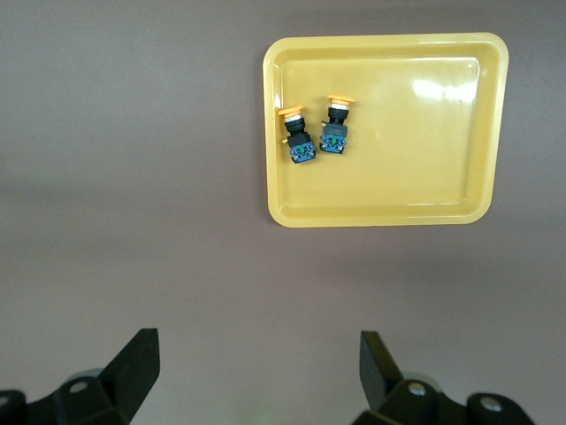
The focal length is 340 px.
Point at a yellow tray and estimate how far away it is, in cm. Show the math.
Location: (416, 164)
Edges: (266, 133), (499, 127)
Apparent span = √((499 − 266)² + (133 − 127)²) = 233 px
Actual span ≈ 33.3 cm
Distance from the camera = focal length × actual span / apparent span = 340 × 33.3 / 233 = 48.6 cm
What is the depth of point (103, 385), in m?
0.112
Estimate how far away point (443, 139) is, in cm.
51.3
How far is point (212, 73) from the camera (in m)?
0.493
